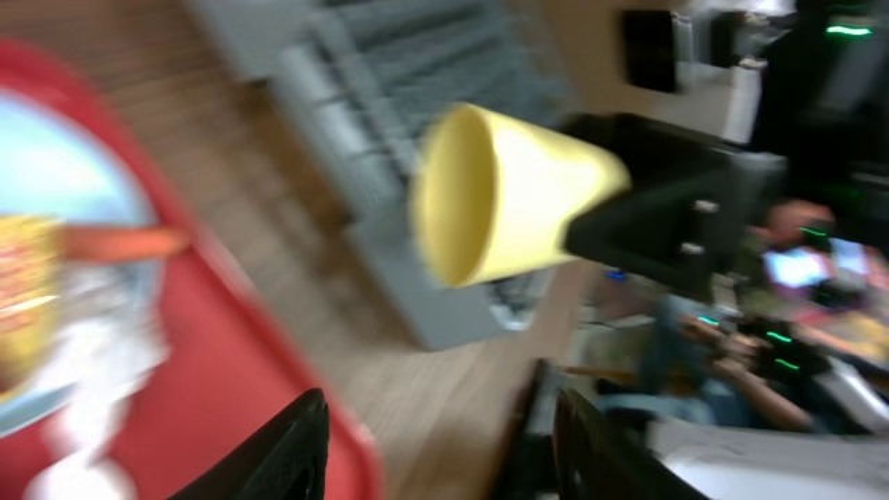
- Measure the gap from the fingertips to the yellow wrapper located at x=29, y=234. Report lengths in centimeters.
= 19.4
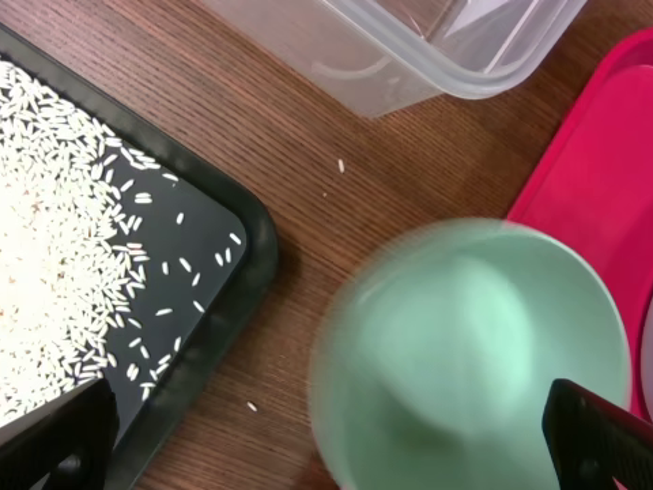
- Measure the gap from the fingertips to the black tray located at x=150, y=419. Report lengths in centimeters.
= 13.4
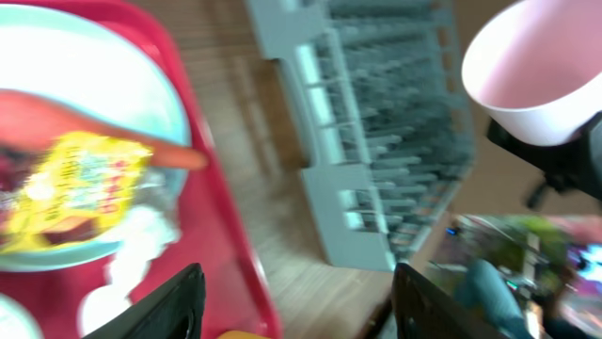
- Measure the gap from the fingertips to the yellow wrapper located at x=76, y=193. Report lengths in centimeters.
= 15.2
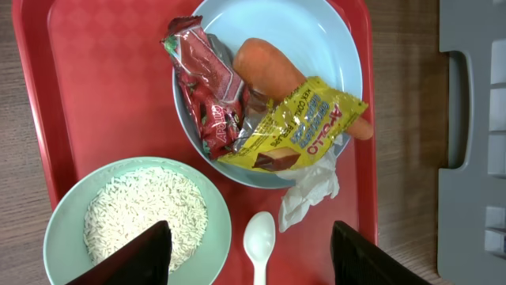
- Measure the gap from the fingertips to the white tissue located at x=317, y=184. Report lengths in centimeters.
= 12.8
